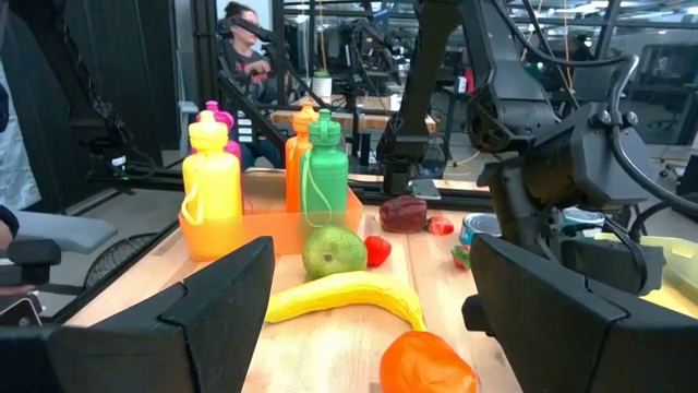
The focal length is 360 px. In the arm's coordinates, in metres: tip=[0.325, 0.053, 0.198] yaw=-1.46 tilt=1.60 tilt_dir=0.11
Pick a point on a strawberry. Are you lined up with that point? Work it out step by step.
Strawberry: pixel (377, 251)
Where the gripper would land if it went straight down: below the picture
Gap right in the picture ≈ 0.029 m
Gap up in the picture ≈ 0.339 m
Picture right, in the arm's axes = (cos(yaw), sin(yaw)) = (cos(-1.46), sin(-1.46)) = (0.111, -0.994)
Picture up, in the arm's axes = (-sin(yaw), cos(yaw)) = (0.994, 0.111)
Move = gap right × picture right + gap up × picture up = 0.029 × (0.111, -0.994) + 0.339 × (0.994, 0.111) = (0.340, 0.009) m
Target = tip + move = (0.325, 0.053) + (0.340, 0.009) = (0.665, 0.062) m
Length of the move = √(0.340² + 0.009²) = 0.340 m
Lined up (within 0.02 m)? 0.340 ≥ 0.02, so no
